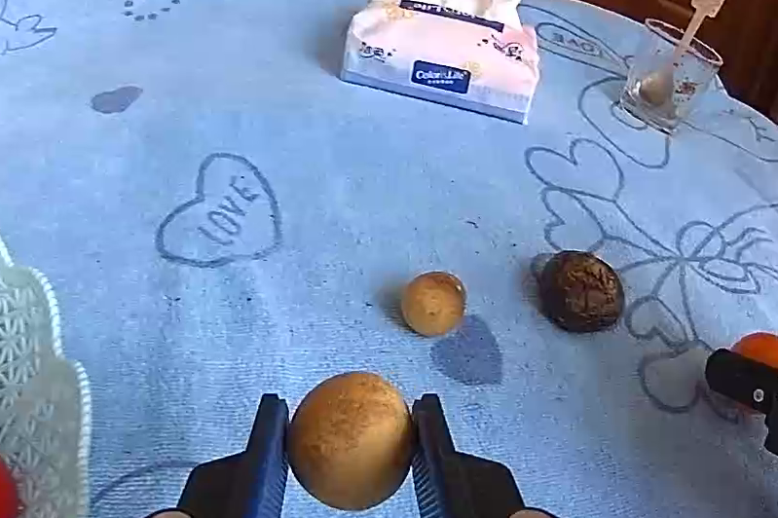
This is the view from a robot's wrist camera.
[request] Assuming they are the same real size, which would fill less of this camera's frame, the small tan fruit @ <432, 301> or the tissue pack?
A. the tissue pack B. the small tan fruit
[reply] A. the tissue pack
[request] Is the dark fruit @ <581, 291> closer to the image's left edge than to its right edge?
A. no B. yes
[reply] A. no
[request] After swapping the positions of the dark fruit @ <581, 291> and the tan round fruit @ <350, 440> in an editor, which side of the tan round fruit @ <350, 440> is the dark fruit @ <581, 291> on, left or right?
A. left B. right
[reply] A. left
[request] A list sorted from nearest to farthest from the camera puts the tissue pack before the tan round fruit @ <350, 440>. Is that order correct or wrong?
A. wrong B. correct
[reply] A. wrong
